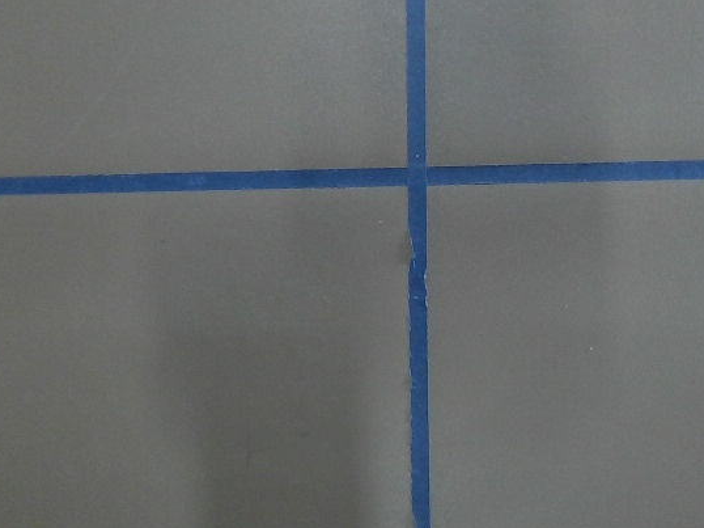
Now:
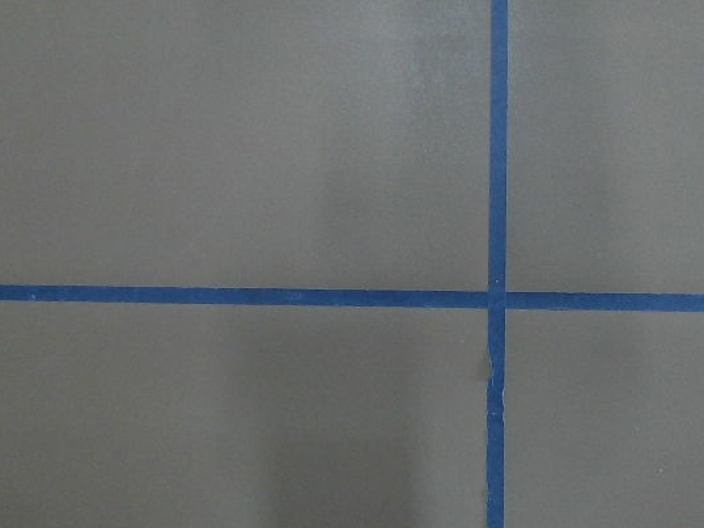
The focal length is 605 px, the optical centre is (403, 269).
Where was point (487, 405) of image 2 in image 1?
[409, 289]
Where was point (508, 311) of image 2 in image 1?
[429, 187]
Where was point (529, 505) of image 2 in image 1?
[455, 390]
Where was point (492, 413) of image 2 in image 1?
[415, 297]
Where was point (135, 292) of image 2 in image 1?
[18, 183]
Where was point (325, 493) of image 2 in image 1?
[239, 389]
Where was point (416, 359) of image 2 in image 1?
[332, 243]
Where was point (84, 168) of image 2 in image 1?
out of view
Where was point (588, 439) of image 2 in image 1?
[515, 320]
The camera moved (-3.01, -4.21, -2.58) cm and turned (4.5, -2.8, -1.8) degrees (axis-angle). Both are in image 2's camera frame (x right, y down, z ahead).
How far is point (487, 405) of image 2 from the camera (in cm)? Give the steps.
In image 1: (409, 289)
Lens distortion: small
With the camera's turn undone = (409, 289) rotated by (-4.5, 2.8, 1.8) degrees = (437, 338)
Disparity in y = 338 − 405 = -67 px
Pixels from centre = 338 − 269 = 69 px
Depth = (focal length × move down − pixels from centre × move ahead) / disparity = (605 × (-4.21) − 69 × (-2.58)) / (-67) = (-2547.05 − (-178.02)) / (-67) = -2369.03 / (-67) = 35.4 cm
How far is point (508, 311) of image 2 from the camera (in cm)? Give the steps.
In image 1: (429, 187)
Lens distortion: small
With the camera's turn undone = (429, 187) rotated by (-4.5, 2.8, 1.8) degrees = (460, 236)
Disparity in y = 236 − 311 = -75 px
Pixels from centre = 236 − 269 = -33 px
Depth = (focal length × move down − pixels from centre × move ahead) / disparity = (605 × (-4.21) − (-33) × (-2.58)) / (-75) = (-2547.05 − 85.14) / (-75) = -2632.19 / (-75) = 35.1 cm
